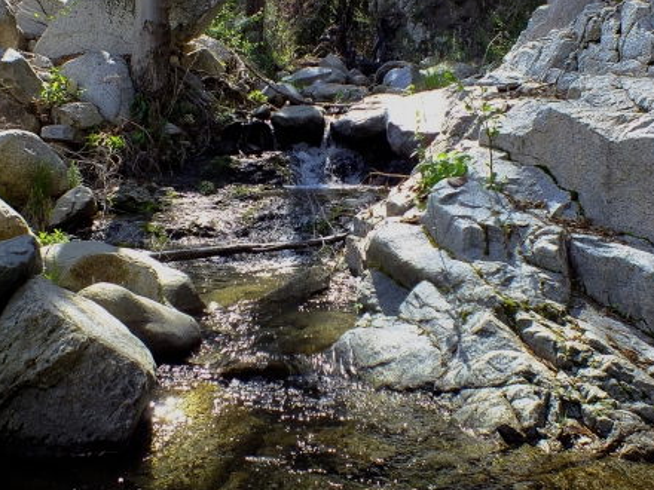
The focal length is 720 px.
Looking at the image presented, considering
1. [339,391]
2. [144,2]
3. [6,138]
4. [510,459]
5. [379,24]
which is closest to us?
[510,459]

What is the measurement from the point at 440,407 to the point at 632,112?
2.45 m

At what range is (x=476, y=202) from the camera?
5.19 metres

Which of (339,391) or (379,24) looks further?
(379,24)

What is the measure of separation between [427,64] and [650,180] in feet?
36.0

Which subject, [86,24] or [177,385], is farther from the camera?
[86,24]

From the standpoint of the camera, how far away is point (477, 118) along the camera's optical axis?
6088mm

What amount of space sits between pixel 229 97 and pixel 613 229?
753cm

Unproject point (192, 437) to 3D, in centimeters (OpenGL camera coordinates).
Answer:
(-71, -101, -390)

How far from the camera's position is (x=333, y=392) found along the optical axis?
4.39 metres

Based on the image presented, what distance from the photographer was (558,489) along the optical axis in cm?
336

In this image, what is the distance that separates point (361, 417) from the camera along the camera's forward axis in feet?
13.4

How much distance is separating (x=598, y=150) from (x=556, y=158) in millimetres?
368

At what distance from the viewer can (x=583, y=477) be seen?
3.43 meters

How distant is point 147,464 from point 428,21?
1532 cm

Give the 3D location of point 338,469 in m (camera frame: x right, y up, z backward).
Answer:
(0.06, -1.09, -3.58)

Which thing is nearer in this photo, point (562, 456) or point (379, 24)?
point (562, 456)

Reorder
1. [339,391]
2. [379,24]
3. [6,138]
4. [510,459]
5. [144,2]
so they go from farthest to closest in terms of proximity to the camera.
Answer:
[379,24] > [144,2] > [6,138] > [339,391] > [510,459]

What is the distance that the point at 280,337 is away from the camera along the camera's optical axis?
526 centimetres

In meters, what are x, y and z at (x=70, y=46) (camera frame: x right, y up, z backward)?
(-3.61, 2.80, -10.02)

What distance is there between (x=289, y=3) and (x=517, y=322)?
57.4 feet

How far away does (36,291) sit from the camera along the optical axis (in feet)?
12.8

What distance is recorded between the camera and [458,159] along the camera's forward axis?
5.62 m
